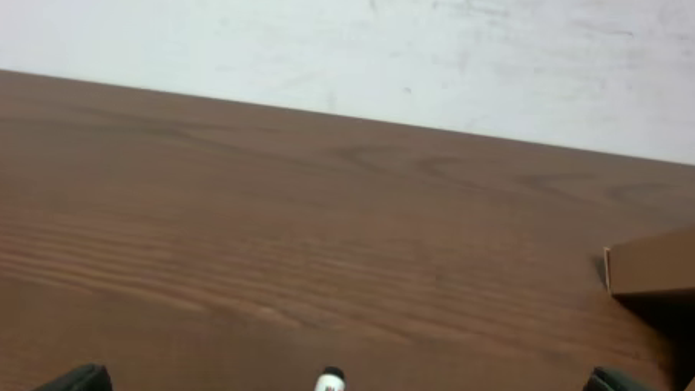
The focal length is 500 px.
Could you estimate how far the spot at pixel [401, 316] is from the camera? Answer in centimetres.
34.0
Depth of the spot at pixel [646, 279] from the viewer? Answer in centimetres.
34.5
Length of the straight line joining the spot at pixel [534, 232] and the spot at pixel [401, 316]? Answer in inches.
7.0
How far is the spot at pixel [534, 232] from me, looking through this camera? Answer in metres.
0.450
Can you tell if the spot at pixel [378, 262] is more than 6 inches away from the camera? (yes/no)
yes
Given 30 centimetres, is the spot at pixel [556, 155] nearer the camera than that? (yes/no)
no
